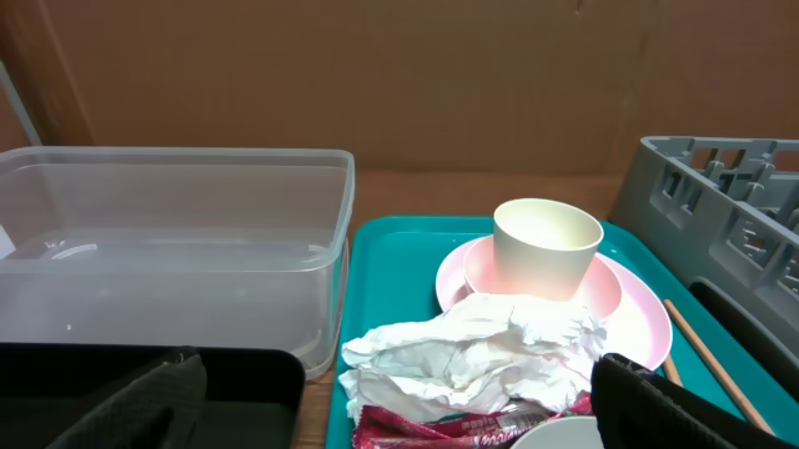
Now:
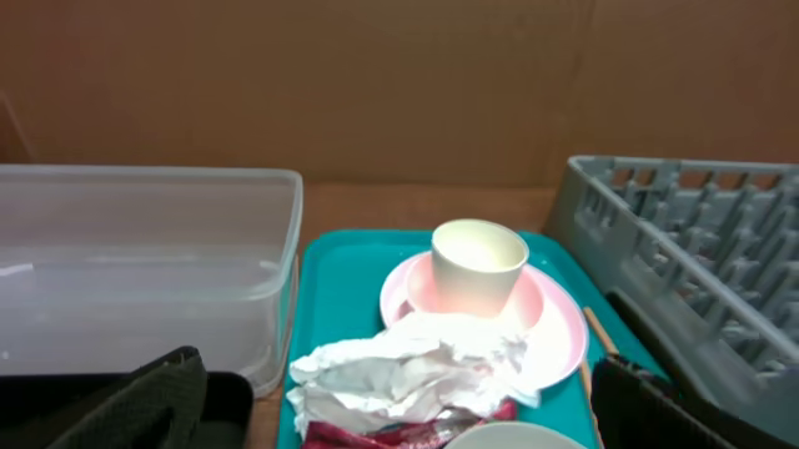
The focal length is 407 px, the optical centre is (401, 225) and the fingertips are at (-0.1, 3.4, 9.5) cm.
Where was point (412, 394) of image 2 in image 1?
[474, 382]
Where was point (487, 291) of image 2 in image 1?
[557, 272]
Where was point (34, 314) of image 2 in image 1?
[93, 287]
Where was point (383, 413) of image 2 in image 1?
[444, 401]
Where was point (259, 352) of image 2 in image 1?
[309, 333]
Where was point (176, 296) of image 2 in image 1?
[226, 267]
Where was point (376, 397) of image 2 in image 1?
[435, 383]
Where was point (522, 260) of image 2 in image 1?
[597, 239]
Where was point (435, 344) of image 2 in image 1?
[501, 327]
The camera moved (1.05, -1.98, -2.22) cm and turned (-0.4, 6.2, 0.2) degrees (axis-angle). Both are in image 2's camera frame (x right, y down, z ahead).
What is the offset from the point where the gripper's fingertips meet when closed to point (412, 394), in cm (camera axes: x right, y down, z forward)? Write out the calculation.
In image 1: (474, 382)
Lens distortion: small
With the camera's turn undone = (474, 382) rotated by (0.4, -6.2, -0.2) degrees = (430, 376)
Shift in x = 430 - 412 = 18 px
Pixels from centre = 430 - 401 = 29 px
Depth = (focal length × move right - pixels from centre × move ahead) / shift = (407 × 1.05 - 29 × (-2.22)) / 18 = (427.35 - (-64.38)) / 18 = 491.73 / 18 = 27.3 cm
Right of the camera = (x - centre x) × depth / focal length = (412 - 401) × 27.3 / 407 = 0.7 cm
Down from the camera = (y - centre y) × depth / focal length = (394 - 225) × 27.3 / 407 = 11.3 cm
Offset = (right, down, depth) - fingertips = (0.7, 11.3, 27.3) - (-0.1, 3.4, 9.5) = (0.8, 7.9, 17.8) cm
Between the fingers? no
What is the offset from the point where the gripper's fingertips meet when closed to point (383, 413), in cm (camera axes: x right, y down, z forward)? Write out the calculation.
In image 1: (444, 401)
Lens distortion: small
With the camera's turn undone = (444, 401) rotated by (0.4, -6.2, -0.2) degrees = (400, 397)
Shift in x = 400 - 383 = 17 px
Pixels from centre = 400 - 401 = -1 px
Depth = (focal length × move right - pixels from centre × move ahead) / shift = (407 × 1.05 - (-1) × (-2.22)) / 17 = (427.35 - 2.22) / 17 = 425.13 / 17 = 25.0 cm
Right of the camera = (x - centre x) × depth / focal length = (383 - 401) × 25.0 / 407 = -1.1 cm
Down from the camera = (y - centre y) × depth / focal length = (413 - 225) × 25.0 / 407 = 11.5 cm
Offset = (right, down, depth) - fingertips = (-1.1, 11.5, 25.0) - (-0.1, 3.4, 9.5) = (-1.0, 8.1, 15.5) cm
Between the fingers? no
